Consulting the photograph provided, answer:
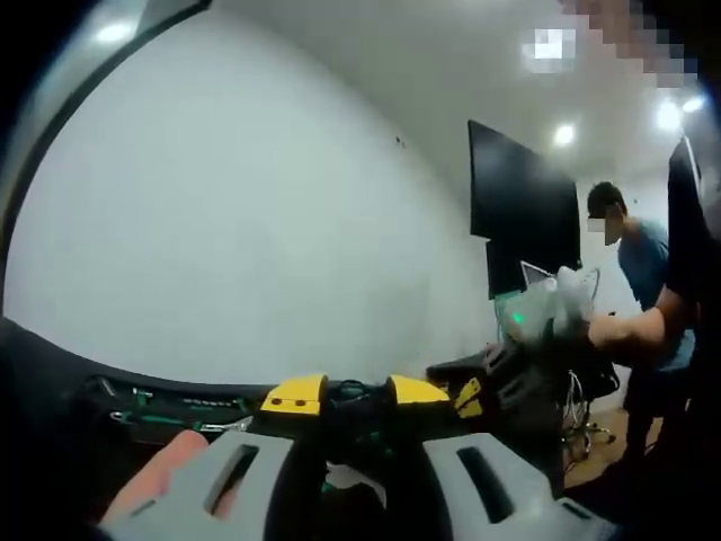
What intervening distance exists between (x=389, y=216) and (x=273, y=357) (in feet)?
2.922

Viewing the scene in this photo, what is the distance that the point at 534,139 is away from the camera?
1494 millimetres

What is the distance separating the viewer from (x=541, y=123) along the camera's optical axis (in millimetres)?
1323

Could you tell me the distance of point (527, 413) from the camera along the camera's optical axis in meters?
0.159

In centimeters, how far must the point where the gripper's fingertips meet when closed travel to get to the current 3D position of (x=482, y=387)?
17.5

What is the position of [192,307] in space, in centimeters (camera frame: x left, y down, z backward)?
(43.9, 9.6, -48.2)

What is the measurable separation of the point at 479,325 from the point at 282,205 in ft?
6.458

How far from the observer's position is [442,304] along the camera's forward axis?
1.498m

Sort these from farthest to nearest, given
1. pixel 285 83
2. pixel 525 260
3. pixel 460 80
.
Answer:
pixel 460 80 > pixel 285 83 > pixel 525 260

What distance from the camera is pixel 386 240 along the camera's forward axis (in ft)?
3.838

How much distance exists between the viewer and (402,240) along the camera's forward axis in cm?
127.9

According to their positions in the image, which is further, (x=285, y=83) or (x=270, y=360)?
(x=285, y=83)

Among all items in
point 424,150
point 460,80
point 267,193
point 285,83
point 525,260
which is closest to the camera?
point 525,260

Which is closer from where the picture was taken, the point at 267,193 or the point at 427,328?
the point at 267,193

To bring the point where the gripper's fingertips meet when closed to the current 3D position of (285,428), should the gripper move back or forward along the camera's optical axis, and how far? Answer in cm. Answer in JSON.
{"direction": "back", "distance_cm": 6.2}

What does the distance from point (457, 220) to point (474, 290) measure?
0.664m

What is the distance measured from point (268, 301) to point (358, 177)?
744 mm

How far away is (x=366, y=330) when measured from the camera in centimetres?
95.1

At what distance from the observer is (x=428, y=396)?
0.268 feet

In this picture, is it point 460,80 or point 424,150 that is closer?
point 460,80

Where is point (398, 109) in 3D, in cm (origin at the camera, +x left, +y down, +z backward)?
(-25.2, -122.0, -152.0)

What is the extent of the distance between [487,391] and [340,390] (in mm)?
362

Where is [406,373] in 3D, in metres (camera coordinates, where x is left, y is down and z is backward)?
(-0.204, 0.520, -1.098)

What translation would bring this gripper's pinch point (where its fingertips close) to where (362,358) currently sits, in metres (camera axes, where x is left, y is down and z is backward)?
(0.010, 0.305, -0.775)

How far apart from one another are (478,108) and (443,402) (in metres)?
2.028

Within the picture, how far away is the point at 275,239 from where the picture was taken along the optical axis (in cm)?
71.6

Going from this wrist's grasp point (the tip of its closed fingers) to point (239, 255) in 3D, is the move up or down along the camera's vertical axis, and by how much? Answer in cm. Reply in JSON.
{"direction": "up", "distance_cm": 9.0}
